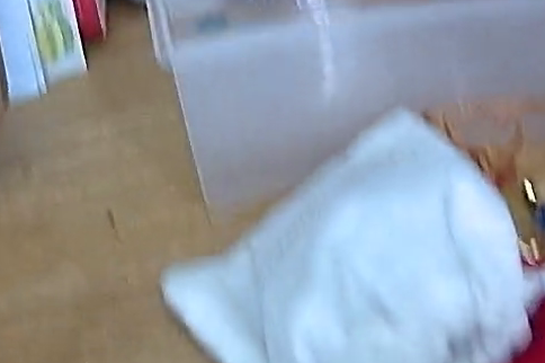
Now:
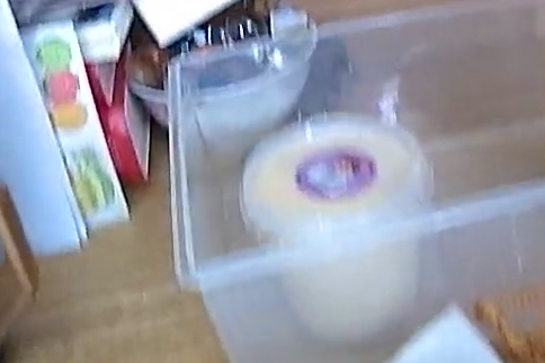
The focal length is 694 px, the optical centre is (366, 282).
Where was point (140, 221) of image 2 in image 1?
[96, 72]
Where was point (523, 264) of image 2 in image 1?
[466, 75]
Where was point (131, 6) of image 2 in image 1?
out of view
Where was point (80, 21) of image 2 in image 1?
out of view
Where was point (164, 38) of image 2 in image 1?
out of view
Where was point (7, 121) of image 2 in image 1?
out of view
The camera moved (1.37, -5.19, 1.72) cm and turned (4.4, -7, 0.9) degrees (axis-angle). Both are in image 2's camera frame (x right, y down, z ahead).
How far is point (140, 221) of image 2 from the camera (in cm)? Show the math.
Same point in image 1: (96, 72)
Lens distortion: too large to triangulate
Depth ≈ 34.1 cm
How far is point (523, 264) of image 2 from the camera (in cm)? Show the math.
Same point in image 1: (466, 75)
Lens distortion: too large to triangulate
Depth ≈ 22.8 cm
